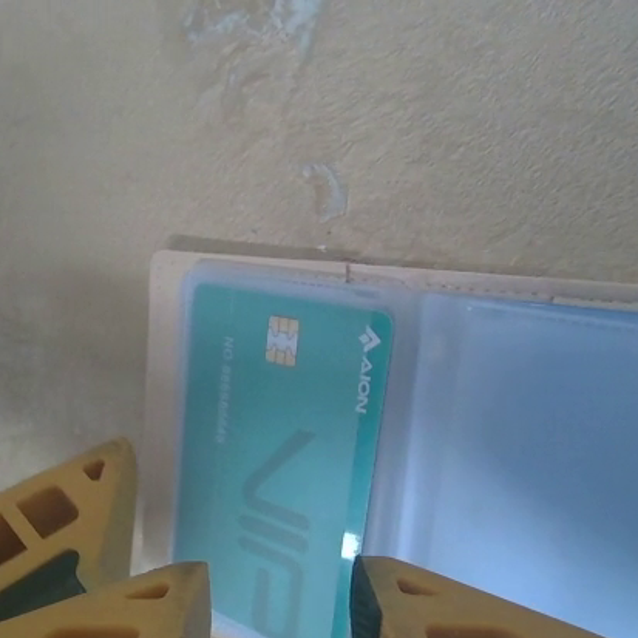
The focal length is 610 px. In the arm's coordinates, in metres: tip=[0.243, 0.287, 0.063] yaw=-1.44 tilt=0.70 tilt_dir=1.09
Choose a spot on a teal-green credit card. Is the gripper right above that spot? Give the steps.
Teal-green credit card: pixel (285, 433)
Spot straight below the gripper: (407, 509)
Gap right in the picture ≈ -0.032 m
Gap up in the picture ≈ 0.013 m
Picture right, in the arm's axes = (cos(yaw), sin(yaw)) = (cos(-1.44), sin(-1.44)) = (0.130, -0.991)
Picture up, in the arm's axes = (-sin(yaw), cos(yaw)) = (0.991, 0.130)
Move = gap right × picture right + gap up × picture up = -0.032 × (0.130, -0.991) + 0.013 × (0.991, 0.130) = (0.009, 0.033) m
Target = tip + move = (0.243, 0.287) + (0.009, 0.033) = (0.252, 0.320) m
Distance to move = √(0.009² + 0.033²) = 0.034 m
Lined up (within 0.02 m)? 0.034 ≥ 0.02, so no
